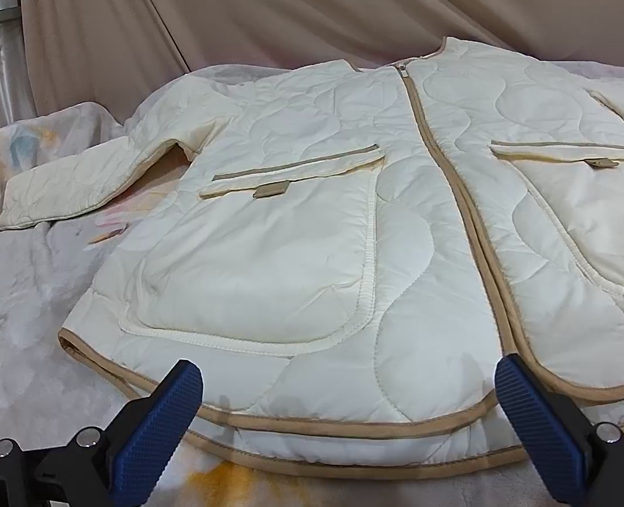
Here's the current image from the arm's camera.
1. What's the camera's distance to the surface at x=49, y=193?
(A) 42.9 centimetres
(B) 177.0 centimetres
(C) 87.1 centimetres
(A)
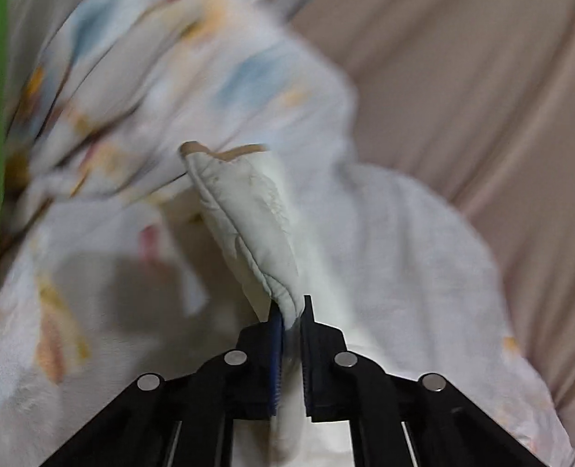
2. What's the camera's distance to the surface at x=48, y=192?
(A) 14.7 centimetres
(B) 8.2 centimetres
(A)
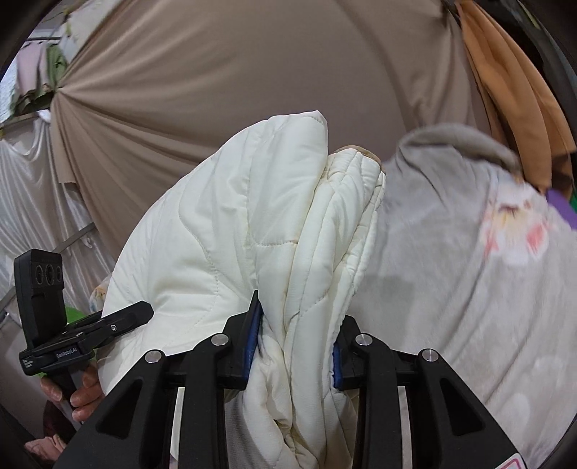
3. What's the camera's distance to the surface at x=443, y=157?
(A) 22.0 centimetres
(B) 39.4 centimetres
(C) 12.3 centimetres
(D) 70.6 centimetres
(B)
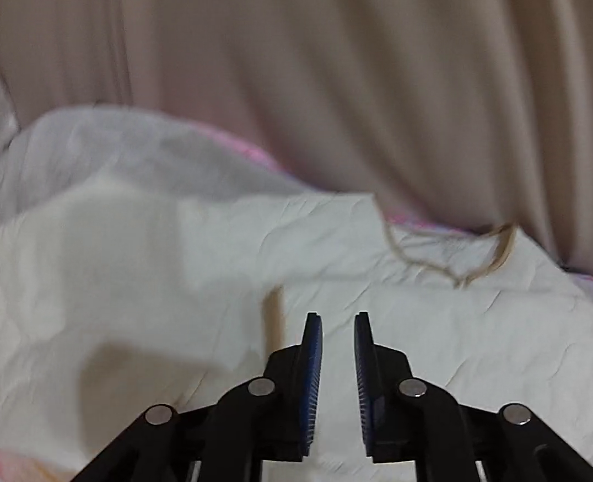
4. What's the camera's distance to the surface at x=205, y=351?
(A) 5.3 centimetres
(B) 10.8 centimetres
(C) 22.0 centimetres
(C)
